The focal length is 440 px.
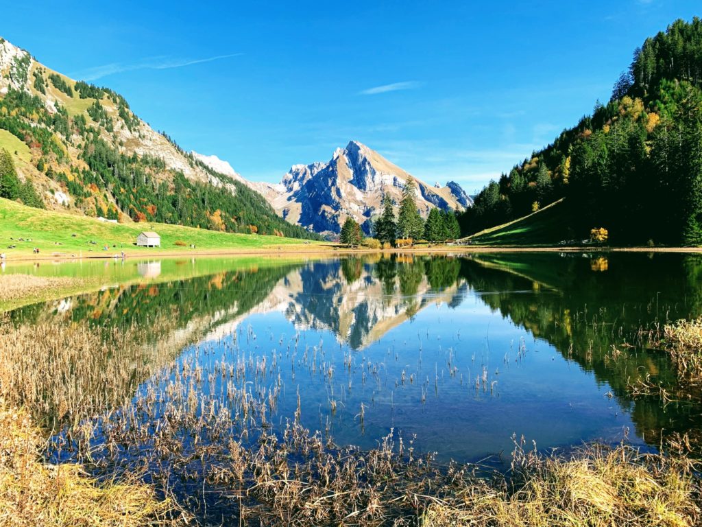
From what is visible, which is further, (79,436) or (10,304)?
(10,304)

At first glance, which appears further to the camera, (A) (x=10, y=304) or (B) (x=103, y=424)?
(A) (x=10, y=304)

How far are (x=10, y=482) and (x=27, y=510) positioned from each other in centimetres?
116

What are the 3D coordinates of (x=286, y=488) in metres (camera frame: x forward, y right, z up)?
(9.84, -1.45, -5.08)

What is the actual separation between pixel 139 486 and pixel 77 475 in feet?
6.01

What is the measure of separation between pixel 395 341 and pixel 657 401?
45.6ft

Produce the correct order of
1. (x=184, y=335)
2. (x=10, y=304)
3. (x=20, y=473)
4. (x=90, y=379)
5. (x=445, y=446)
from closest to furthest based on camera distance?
(x=20, y=473)
(x=445, y=446)
(x=90, y=379)
(x=184, y=335)
(x=10, y=304)

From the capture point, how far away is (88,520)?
811cm

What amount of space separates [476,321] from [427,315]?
168 inches

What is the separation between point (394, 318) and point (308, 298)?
49.0 feet

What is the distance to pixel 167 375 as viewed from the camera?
1917 centimetres

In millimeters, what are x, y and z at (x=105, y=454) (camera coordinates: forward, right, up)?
(12383, -6972, -5431)

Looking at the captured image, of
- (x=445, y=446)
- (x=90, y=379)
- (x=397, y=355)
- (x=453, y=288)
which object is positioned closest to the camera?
(x=445, y=446)

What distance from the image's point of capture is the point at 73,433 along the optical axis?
13.4 meters

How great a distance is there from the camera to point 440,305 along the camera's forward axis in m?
39.5

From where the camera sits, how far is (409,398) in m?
16.9

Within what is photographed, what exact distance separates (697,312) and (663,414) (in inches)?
779

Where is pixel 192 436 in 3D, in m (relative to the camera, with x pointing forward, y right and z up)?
(13.50, -4.90, -5.37)

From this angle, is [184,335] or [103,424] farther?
[184,335]

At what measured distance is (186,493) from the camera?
10.3m

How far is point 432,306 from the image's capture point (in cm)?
3928

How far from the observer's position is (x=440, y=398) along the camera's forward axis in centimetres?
1684

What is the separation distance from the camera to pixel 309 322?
3406 cm
